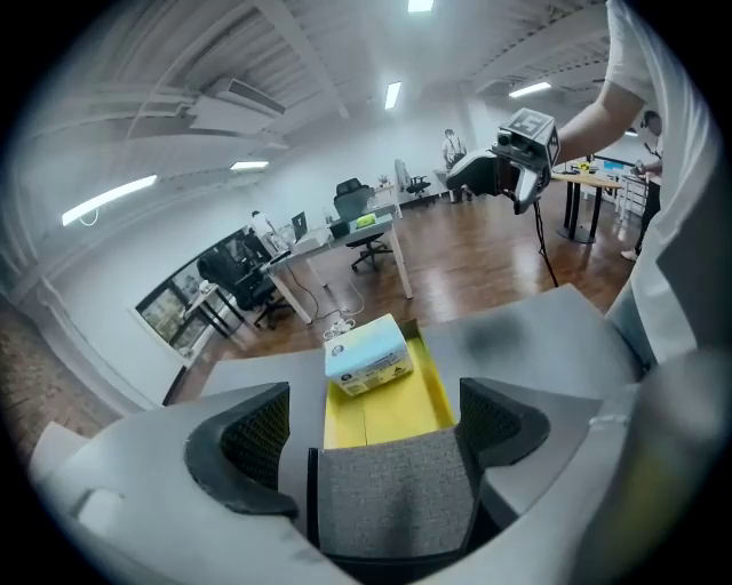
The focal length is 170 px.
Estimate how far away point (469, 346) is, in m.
0.29
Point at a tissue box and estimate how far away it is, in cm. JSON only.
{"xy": [367, 357], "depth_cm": 24.4}
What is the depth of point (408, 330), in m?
0.34
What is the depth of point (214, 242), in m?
2.90
